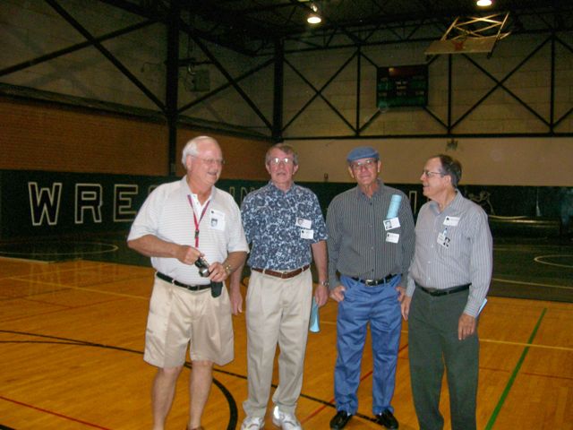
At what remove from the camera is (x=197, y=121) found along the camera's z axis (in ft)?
59.3

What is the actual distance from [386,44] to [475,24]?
9.76 ft

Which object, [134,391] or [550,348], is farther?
[550,348]

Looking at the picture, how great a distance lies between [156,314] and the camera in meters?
3.06

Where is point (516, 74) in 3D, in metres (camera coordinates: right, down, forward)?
(7.08, -4.32, 17.88)

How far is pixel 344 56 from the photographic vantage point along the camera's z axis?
20234mm

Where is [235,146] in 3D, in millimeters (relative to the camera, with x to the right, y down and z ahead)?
(-1738, -2312, 19578)

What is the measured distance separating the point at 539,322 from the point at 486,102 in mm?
13026

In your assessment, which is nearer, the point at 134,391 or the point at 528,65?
the point at 134,391

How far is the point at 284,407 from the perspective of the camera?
345 centimetres

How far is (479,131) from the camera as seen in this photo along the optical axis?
1833 centimetres

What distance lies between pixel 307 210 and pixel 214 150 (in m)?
0.73

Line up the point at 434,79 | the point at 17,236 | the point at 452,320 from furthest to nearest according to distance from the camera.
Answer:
the point at 434,79, the point at 17,236, the point at 452,320

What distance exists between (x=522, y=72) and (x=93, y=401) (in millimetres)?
17232

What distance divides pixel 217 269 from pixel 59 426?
1.50 metres

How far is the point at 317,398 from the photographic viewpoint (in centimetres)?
406

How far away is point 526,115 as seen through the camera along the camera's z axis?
17812 millimetres

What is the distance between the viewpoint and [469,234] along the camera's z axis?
298 centimetres

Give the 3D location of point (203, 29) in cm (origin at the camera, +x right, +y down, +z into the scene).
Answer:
(-272, -610, 1905)

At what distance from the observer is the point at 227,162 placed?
62.8 ft

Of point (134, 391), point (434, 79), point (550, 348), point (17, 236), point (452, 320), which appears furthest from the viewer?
point (434, 79)

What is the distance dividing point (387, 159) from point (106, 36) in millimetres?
9674

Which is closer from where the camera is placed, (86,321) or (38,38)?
(86,321)
